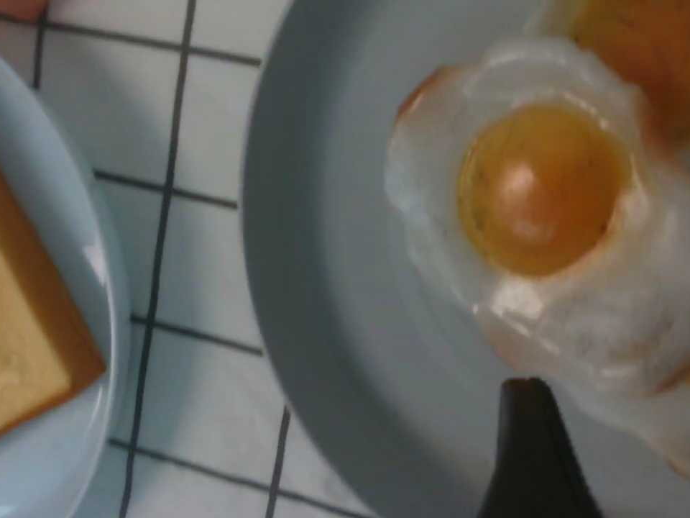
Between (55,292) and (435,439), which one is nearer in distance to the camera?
(435,439)

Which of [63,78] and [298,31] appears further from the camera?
[63,78]

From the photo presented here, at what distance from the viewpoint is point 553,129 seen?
153 millimetres

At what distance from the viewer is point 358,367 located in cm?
19.2

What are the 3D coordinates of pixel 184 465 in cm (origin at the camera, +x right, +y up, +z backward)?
(-5.2, -6.8, -21.7)

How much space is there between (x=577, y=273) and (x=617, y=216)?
0.017 meters

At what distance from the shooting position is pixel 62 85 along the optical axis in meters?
0.216

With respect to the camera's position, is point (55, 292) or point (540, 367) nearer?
point (540, 367)

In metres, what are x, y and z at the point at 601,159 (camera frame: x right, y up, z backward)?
(0.060, 0.023, -0.149)

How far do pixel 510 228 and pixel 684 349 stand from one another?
50 millimetres

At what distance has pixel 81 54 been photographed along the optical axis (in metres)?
0.213

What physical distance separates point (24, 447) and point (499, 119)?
0.189m

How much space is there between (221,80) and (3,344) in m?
0.103

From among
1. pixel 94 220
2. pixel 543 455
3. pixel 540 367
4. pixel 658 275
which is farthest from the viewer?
pixel 94 220

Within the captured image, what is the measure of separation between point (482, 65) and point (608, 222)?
1.97 inches

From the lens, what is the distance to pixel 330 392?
0.610 ft

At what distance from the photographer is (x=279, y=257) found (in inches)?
7.45

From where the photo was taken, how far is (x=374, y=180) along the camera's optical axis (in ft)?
0.622

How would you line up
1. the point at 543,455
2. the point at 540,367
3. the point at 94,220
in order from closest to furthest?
the point at 543,455
the point at 540,367
the point at 94,220

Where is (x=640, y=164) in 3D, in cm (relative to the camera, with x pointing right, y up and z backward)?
(6.8, 2.2, -14.7)

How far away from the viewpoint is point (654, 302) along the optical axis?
0.489 feet

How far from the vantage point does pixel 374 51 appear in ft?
0.603
